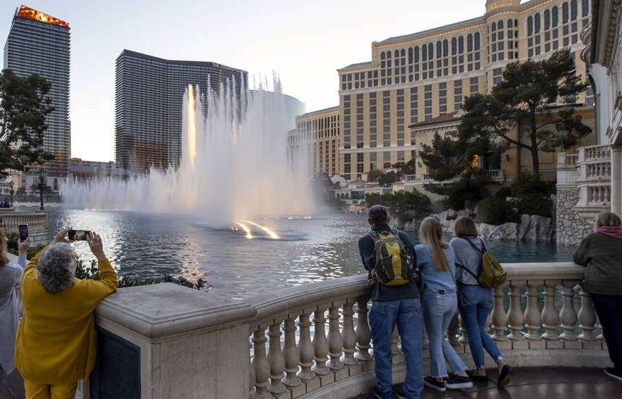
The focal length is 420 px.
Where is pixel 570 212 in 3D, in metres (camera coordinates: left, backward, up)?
(-18.75, -33.32, -0.85)

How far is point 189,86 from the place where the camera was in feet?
158

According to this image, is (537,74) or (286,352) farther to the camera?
(537,74)

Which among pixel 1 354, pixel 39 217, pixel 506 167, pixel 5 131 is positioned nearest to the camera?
pixel 1 354

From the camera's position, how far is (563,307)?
5.57m

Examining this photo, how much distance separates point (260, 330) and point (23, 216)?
2494 centimetres

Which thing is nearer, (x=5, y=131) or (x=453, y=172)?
(x=5, y=131)

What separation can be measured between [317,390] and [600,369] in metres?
3.38

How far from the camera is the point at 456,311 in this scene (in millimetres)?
4590

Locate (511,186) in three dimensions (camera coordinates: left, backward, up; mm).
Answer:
(-18299, -41518, 1292)

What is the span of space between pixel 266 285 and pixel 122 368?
1187cm

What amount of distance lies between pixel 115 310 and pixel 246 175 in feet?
139

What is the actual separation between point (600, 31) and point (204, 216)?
3301cm

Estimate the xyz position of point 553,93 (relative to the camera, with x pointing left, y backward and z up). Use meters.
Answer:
(-22.25, -41.57, 9.94)

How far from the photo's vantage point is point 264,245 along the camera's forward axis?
23.2m

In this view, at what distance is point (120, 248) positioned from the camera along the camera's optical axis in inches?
856

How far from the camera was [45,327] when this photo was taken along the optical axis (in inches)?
106

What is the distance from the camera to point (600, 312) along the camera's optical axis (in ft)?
16.2

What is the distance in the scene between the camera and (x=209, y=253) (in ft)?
66.8

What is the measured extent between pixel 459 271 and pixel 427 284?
1.68 feet

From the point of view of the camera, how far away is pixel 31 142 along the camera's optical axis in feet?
109

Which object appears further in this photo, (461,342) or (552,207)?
(552,207)

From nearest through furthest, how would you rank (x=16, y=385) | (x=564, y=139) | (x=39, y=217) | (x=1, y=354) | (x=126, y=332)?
(x=126, y=332), (x=1, y=354), (x=16, y=385), (x=39, y=217), (x=564, y=139)
